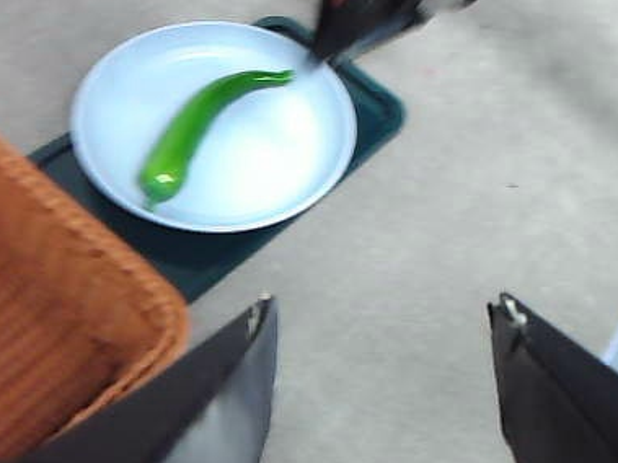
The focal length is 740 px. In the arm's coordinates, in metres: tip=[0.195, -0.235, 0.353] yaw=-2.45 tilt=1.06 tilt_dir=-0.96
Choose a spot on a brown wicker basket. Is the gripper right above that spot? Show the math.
Brown wicker basket: pixel (54, 320)
Going straight down, the gripper lands: below the image
Gap right in the image ≈ -0.160 m
Gap up in the image ≈ 0.157 m
Image right, in the arm's axes = (cos(yaw), sin(yaw)) = (cos(-2.45), sin(-2.45)) = (-0.770, -0.638)
Image up, in the arm's axes = (-sin(yaw), cos(yaw)) = (0.638, -0.770)
Move = gap right * image right + gap up * image up = -0.160 * (-0.770, -0.638) + 0.157 * (0.638, -0.770) = (0.223, -0.019) m
New position = tip + move = (0.195, -0.235) + (0.223, -0.019) = (0.418, -0.254) m
Length of the move = sqrt(0.223^2 + (-0.019)^2) = 0.224 m
Lined up (within 0.02 m)? 0.224 >= 0.02, so no
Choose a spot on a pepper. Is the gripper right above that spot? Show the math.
Pepper: pixel (163, 176)
Going straight down, the gripper lands: below the image
Gap right in the image ≈ -0.112 m
Gap up in the image ≈ 0.256 m
Image right, in the arm's axes = (cos(yaw), sin(yaw)) = (cos(-2.45), sin(-2.45)) = (-0.770, -0.638)
Image up, in the arm's axes = (-sin(yaw), cos(yaw)) = (0.638, -0.770)
Move = gap right * image right + gap up * image up = -0.112 * (-0.770, -0.638) + 0.256 * (0.638, -0.770) = (0.250, -0.126) m
New position = tip + move = (0.195, -0.235) + (0.250, -0.126) = (0.445, -0.361) m
Length of the move = sqrt(0.250^2 + (-0.126)^2) = 0.280 m
Lined up (within 0.02 m)? 0.280 >= 0.02, so no
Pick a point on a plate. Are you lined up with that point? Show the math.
Plate: pixel (274, 152)
Going straight down, the gripper lands: below the image
Gap right in the image ≈ -0.041 m
Gap up in the image ≈ 0.309 m
Image right, in the arm's axes = (cos(yaw), sin(yaw)) = (cos(-2.45), sin(-2.45)) = (-0.770, -0.638)
Image up, in the arm's axes = (-sin(yaw), cos(yaw)) = (0.638, -0.770)
Move = gap right * image right + gap up * image up = -0.041 * (-0.770, -0.638) + 0.309 * (0.638, -0.770) = (0.229, -0.212) m
New position = tip + move = (0.195, -0.235) + (0.229, -0.212) = (0.424, -0.447) m
Length of the move = sqrt(0.229^2 + (-0.212)^2) = 0.312 m
Lined up (within 0.02 m)? 0.312 >= 0.02, so no
